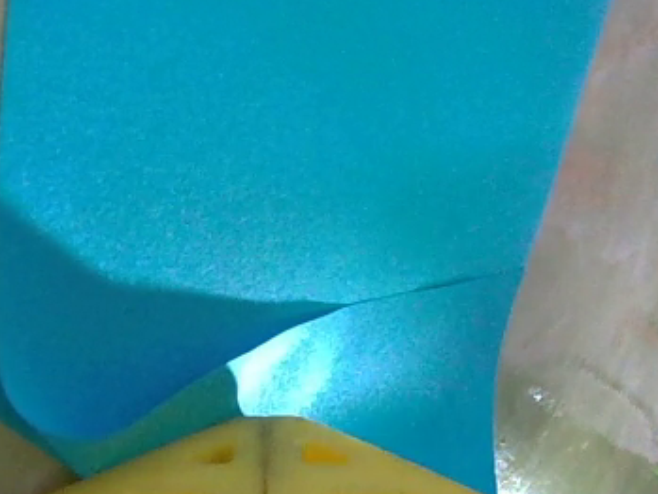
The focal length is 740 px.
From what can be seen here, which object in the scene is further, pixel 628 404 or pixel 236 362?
pixel 628 404

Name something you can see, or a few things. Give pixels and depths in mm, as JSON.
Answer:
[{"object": "paper", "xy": [313, 48], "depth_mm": 80}]

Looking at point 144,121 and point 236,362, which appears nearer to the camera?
point 144,121

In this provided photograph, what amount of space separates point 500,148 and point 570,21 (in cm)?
2.6

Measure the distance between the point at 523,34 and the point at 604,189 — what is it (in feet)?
0.208

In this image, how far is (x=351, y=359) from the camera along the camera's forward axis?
0.106m

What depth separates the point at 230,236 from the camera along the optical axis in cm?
8.0

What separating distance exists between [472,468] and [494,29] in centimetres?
8.5

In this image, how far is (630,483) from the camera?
294mm

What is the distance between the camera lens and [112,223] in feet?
0.221

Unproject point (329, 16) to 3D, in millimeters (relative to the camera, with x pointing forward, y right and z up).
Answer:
(80, 0, 25)

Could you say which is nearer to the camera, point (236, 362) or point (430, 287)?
point (236, 362)

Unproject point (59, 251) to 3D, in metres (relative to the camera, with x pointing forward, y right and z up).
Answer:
(0.064, -0.024, 0.000)

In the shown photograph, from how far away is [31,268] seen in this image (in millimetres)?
62

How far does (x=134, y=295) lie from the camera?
7.2 cm

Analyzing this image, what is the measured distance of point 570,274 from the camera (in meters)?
0.167

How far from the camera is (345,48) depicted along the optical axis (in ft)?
0.276

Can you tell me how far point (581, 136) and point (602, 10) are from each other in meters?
0.025
